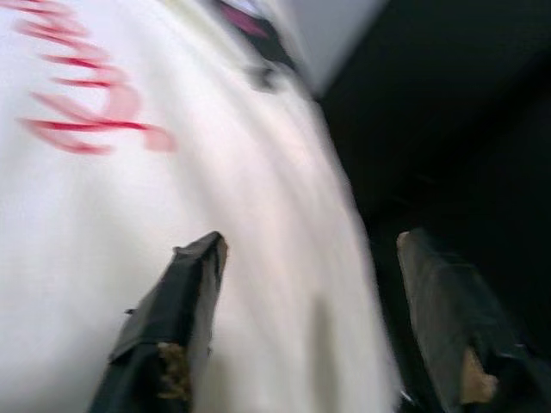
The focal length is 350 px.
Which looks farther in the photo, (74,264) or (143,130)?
(143,130)

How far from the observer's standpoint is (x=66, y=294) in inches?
4.37

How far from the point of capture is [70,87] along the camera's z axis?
156 millimetres

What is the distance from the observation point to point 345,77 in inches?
37.26

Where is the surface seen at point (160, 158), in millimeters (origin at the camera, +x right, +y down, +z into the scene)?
(-54, -20, 160)

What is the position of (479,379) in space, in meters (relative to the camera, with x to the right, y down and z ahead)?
(0.038, 0.034, 0.066)

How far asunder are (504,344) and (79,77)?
0.618ft

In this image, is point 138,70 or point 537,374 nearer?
point 537,374

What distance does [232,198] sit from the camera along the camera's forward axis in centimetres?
17.5

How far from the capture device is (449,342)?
2.97 inches

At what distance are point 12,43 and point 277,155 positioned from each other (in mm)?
141

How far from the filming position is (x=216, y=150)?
0.615ft

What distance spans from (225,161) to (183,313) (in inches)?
4.91

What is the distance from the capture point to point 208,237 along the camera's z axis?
0.101m

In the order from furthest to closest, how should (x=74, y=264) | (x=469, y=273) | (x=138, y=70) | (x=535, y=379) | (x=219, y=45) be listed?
1. (x=219, y=45)
2. (x=138, y=70)
3. (x=74, y=264)
4. (x=469, y=273)
5. (x=535, y=379)

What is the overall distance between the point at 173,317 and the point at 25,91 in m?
0.129

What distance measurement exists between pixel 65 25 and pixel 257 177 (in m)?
0.127

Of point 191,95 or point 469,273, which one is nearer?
point 469,273

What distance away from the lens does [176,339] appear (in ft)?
0.214

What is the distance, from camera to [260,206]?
186 millimetres

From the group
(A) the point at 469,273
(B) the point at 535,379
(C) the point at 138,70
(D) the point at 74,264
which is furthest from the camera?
(C) the point at 138,70

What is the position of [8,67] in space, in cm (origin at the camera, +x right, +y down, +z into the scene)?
(-11.2, -5.6, 14.5)

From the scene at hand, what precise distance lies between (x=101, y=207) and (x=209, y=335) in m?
0.073
